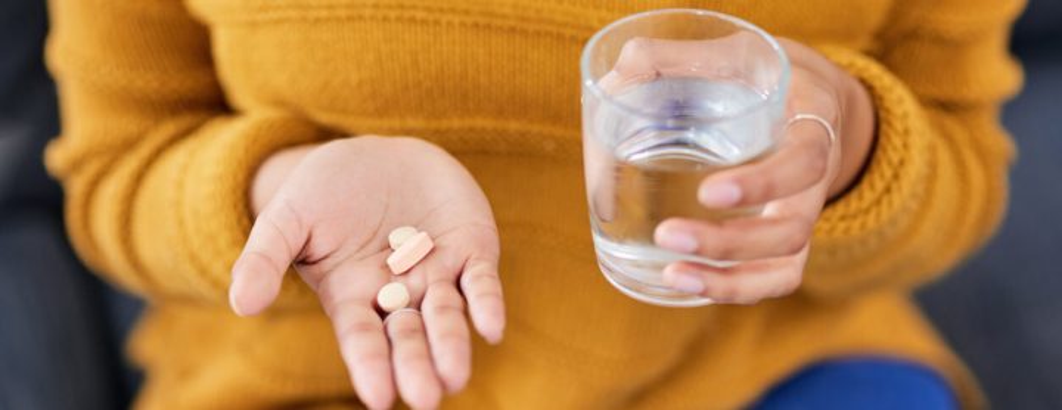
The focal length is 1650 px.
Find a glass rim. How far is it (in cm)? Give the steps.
Pixel: (695, 12)
Edges: (580, 62), (788, 65)
Apparent size = √((788 - 580)² + (65 - 62)²) = 208 px
Actual size ≈ 7.8 cm
Distance = focal length · actual size / apparent size = 1650 · 7.8 / 208 = 61.9 cm
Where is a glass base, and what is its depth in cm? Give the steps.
Pixel: (646, 288)
Edges: (598, 266), (708, 304)
Apparent size = √((708 - 598)² + (304 - 266)²) = 116 px
Actual size ≈ 4.9 cm
Distance = focal length · actual size / apparent size = 1650 · 4.9 / 116 = 69.7 cm
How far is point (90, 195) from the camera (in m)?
0.925
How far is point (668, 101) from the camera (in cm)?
65.1
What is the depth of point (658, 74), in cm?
65.5
